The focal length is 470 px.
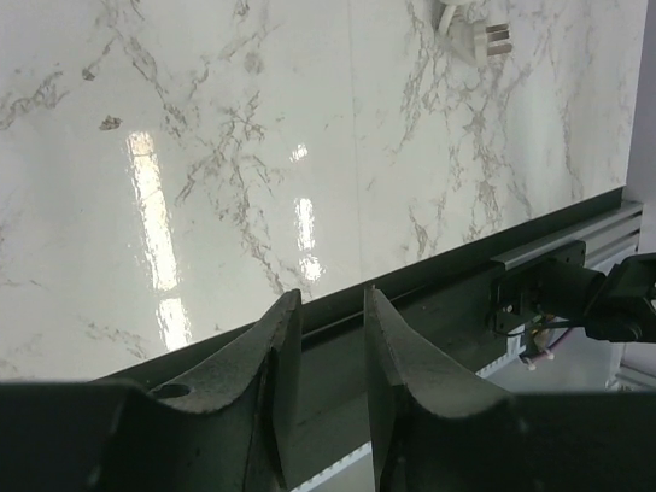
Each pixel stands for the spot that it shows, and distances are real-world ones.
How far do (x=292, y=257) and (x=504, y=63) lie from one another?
28.4 cm

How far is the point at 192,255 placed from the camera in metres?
0.290

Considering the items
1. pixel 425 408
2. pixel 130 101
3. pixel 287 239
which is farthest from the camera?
pixel 287 239

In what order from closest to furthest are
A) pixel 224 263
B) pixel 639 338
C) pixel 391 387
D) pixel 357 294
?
1. pixel 391 387
2. pixel 224 263
3. pixel 357 294
4. pixel 639 338

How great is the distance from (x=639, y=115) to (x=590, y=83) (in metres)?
0.209

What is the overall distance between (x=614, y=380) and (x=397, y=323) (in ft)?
2.827

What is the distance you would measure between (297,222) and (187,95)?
11.1cm

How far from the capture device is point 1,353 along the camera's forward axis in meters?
0.239

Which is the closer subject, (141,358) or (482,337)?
(141,358)

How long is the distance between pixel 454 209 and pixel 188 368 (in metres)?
0.271

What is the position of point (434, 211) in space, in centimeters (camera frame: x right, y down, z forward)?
(9.6, -3.1, 42.2)

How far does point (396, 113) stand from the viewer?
0.369 m

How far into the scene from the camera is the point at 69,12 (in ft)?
0.742

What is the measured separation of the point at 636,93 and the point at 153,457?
776 mm

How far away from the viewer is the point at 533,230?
1.808ft

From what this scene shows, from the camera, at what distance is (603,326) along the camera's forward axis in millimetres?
472

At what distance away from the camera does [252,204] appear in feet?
1.013

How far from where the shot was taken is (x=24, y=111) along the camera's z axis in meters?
0.223

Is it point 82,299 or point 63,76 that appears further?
point 82,299

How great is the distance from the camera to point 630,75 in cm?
61.2

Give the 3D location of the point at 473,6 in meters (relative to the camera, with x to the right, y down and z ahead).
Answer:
(0.124, -0.205, 0.398)

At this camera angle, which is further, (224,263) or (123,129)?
(224,263)

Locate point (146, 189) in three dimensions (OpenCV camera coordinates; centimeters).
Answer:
(-10.2, -3.1, 26.5)
